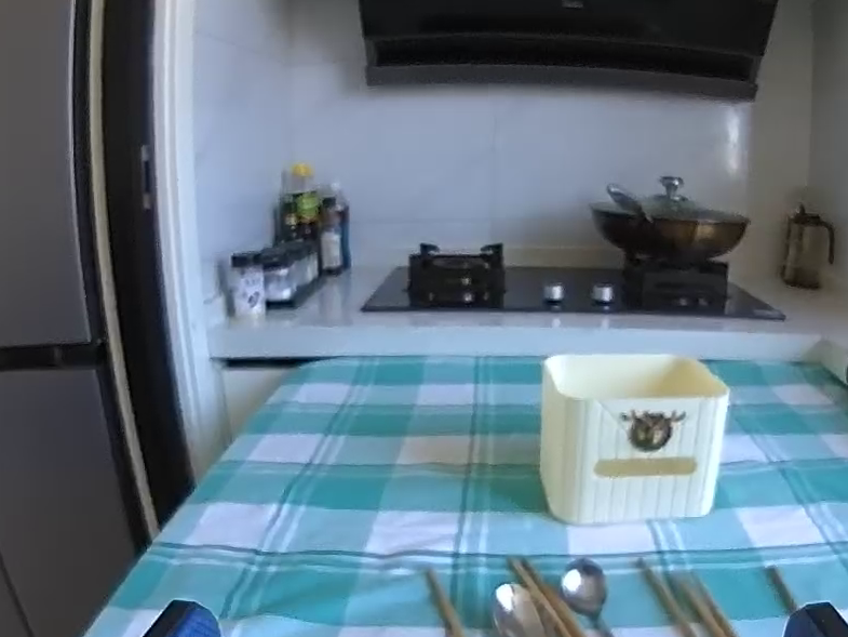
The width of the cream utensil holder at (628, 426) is 7 inches.
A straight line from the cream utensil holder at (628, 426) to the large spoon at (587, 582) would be 6 inches long.
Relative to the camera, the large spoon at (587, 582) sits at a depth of 20 inches.
